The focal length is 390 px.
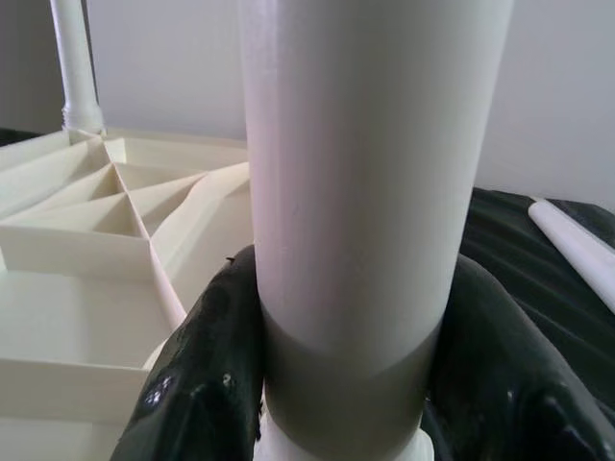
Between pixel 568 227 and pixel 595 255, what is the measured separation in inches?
3.05

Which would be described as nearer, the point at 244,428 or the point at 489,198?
the point at 244,428

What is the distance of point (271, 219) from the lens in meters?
0.06

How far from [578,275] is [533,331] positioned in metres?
0.41

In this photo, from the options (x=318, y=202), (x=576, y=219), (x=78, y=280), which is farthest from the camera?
(x=576, y=219)

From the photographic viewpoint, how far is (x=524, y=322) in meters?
0.06

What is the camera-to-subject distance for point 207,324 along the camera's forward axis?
62 millimetres

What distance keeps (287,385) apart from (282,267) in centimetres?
2.4

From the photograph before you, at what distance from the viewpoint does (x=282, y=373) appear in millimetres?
69

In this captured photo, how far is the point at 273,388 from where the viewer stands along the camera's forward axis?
7.4 cm

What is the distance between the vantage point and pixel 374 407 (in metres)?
0.07

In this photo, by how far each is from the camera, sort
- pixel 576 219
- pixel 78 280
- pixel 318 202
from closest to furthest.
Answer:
pixel 318 202, pixel 78 280, pixel 576 219

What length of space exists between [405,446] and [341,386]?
0.03 meters

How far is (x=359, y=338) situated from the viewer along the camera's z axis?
0.06 m

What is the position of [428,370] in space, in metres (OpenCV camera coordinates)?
(0.022, 0.027, 0.070)

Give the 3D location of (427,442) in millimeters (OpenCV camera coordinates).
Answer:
(26, 47, 83)

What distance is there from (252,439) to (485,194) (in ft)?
1.96

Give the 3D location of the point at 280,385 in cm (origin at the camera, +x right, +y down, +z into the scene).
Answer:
(-0.5, 3.0, 7.1)

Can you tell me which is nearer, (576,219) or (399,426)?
(399,426)

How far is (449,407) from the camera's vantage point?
0.211 ft

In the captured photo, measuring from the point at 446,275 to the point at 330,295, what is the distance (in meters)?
0.02

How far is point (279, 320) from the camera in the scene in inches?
2.57

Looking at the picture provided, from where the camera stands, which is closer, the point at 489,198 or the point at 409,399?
the point at 409,399
